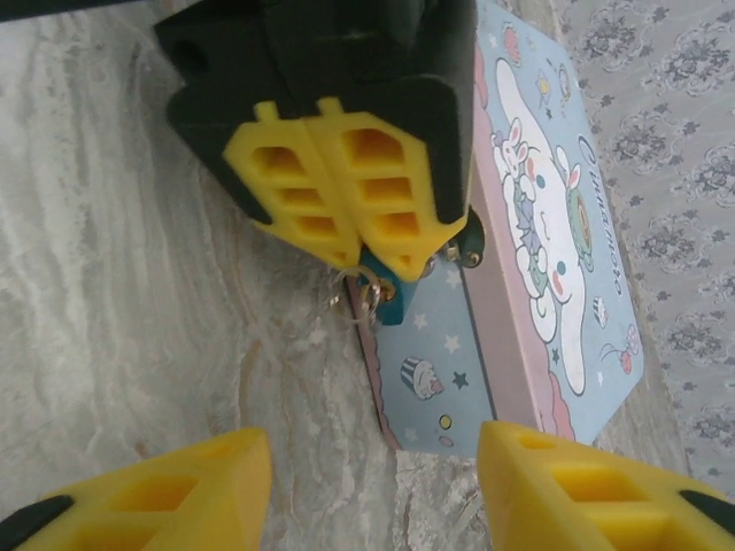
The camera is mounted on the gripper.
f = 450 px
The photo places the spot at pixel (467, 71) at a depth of 6.9 centimetres.
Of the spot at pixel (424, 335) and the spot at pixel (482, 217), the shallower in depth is the spot at pixel (482, 217).
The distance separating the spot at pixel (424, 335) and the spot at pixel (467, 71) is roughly 11.3 centimetres.
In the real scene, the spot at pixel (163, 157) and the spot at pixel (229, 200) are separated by 2.6 centimetres, point to point.
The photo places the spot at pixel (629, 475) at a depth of 6.7 centimetres.
